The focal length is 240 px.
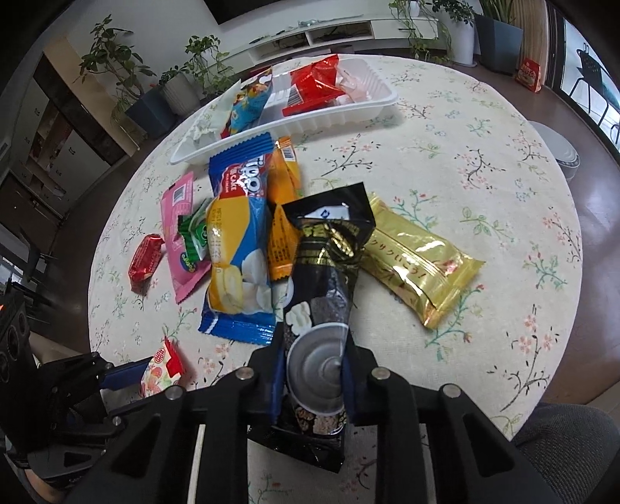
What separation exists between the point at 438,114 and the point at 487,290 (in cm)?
20.2

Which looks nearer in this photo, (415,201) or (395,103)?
(415,201)

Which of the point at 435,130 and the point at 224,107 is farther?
the point at 224,107

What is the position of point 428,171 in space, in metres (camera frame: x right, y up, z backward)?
(0.095, 0.080, -0.164)

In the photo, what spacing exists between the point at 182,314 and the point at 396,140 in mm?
243

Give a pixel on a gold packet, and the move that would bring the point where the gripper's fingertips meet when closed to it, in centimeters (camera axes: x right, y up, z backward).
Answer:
[419, 259], offset (5.7, 4.2, 1.0)

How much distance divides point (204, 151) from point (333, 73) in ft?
0.62

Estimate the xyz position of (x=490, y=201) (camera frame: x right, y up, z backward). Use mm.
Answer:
(136, 51, -136)

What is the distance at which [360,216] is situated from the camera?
0.10 meters

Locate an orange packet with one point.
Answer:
[282, 216]

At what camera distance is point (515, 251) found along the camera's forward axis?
117 mm

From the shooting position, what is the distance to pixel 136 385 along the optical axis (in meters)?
0.15

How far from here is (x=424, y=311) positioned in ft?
0.36

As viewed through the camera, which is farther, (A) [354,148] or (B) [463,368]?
(A) [354,148]

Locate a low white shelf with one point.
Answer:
(333, 35)

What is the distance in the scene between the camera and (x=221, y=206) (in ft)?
0.45

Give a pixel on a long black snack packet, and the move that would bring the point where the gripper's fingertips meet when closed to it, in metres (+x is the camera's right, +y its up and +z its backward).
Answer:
(323, 279), offset (0.004, 0.032, 0.033)

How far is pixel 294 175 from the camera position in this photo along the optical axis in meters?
0.17

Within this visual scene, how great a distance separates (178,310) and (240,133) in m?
0.18

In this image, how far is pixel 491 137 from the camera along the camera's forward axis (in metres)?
0.16

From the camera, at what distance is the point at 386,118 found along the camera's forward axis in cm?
20.7
